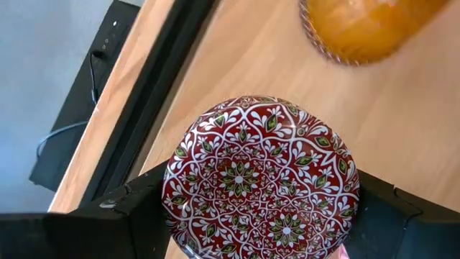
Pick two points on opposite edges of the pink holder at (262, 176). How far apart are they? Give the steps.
Physical size ~ 6.1 cm
Opposite edges: (164, 177), (358, 177)
Apparent size = 358 - 164 = 194 px
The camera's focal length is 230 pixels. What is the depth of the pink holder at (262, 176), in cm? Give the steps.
Distance = focal length * physical size / apparent size = 230 * 6.1 / 194 = 7.2 cm
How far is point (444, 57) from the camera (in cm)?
13.4
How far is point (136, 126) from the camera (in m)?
0.135
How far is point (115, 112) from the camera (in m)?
0.141
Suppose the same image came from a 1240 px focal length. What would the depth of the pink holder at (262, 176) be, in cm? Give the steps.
Distance = focal length * physical size / apparent size = 1240 * 6.1 / 194 = 39.0 cm
